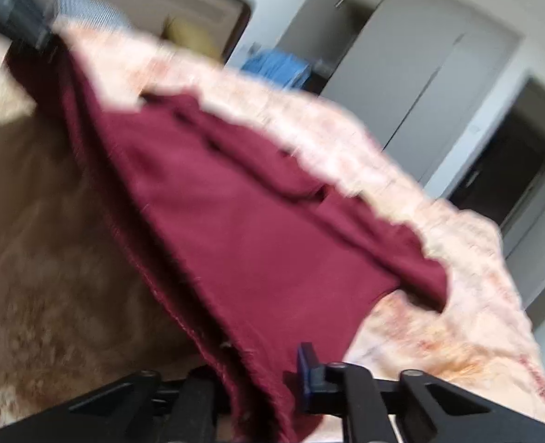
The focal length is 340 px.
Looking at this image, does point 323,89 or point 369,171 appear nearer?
point 369,171

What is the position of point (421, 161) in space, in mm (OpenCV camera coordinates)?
(1293, -555, 2778)

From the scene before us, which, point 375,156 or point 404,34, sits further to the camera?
point 404,34

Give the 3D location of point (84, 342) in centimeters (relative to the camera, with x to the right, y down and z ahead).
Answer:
(-10.3, 6.2, 15.8)

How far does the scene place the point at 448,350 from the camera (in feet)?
1.013

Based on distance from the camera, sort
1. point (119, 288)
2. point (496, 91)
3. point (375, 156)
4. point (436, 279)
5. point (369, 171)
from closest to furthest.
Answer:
1. point (119, 288)
2. point (436, 279)
3. point (369, 171)
4. point (375, 156)
5. point (496, 91)

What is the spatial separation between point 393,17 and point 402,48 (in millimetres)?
366

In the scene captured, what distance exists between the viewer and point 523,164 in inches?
135.78

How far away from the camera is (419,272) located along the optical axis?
0.384m

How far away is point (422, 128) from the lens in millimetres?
2733

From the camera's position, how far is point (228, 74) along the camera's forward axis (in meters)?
1.304

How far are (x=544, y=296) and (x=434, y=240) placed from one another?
233.5 cm

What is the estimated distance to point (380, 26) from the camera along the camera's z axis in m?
2.787

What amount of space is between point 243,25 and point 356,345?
2559 mm

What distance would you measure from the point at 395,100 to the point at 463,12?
1175mm

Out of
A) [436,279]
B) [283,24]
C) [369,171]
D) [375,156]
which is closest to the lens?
[436,279]

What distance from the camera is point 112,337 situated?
0.546ft

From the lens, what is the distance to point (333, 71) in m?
3.214

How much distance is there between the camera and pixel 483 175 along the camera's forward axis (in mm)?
3709

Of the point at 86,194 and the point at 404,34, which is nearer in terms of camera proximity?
the point at 86,194

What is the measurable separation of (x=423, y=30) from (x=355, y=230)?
10.218ft

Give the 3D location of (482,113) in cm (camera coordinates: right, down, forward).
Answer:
(177.8, -99.9, 245.4)

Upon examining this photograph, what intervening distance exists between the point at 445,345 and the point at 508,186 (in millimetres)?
4347
